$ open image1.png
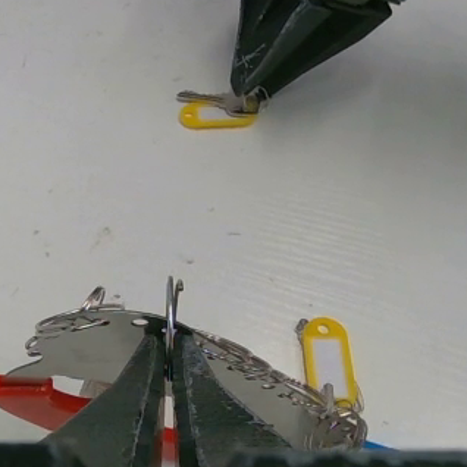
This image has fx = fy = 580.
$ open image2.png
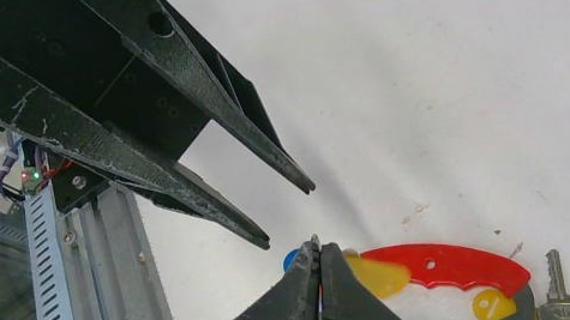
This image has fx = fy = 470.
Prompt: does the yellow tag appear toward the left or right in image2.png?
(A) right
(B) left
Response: A

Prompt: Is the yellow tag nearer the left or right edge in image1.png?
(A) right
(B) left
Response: A

